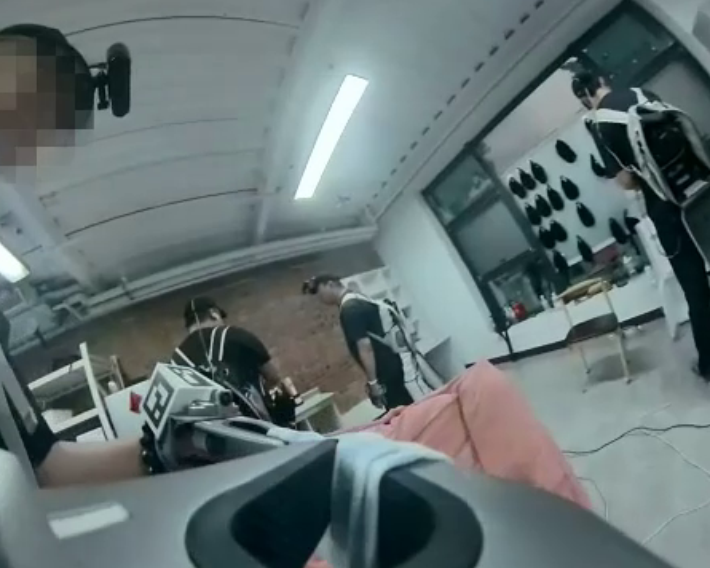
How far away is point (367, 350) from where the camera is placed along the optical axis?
4.644ft

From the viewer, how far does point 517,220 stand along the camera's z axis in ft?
8.004

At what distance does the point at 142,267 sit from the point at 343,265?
2.509 m

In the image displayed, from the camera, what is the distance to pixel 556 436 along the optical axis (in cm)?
100.9

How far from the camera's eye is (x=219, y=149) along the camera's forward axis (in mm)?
1576

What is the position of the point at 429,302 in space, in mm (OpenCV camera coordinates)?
(1052, 242, 3301)

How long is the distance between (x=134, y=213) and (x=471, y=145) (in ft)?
11.364

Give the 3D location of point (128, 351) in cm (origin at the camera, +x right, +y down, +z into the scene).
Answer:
(-229.6, 60.1, 181.2)

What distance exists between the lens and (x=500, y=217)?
8.476 feet

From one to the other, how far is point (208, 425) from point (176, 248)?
2.715m

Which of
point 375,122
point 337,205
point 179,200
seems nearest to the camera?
point 179,200

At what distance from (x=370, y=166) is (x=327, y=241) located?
1051mm

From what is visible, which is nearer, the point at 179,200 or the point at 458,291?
the point at 179,200

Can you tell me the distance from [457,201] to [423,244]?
0.700 m

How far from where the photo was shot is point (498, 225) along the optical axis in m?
2.619

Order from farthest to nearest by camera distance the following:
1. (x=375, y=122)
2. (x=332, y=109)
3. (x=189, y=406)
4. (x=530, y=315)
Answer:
(x=530, y=315) > (x=375, y=122) > (x=332, y=109) > (x=189, y=406)

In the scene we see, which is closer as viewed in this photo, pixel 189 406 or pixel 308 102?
pixel 189 406

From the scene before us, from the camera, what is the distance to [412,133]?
8.124 feet

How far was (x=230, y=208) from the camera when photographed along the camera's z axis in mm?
2184

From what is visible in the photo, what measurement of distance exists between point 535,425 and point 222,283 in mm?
2920

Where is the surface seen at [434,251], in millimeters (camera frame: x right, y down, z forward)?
(1036, -440, 3095)

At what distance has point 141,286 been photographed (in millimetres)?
1868

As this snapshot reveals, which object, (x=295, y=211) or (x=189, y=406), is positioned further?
(x=295, y=211)
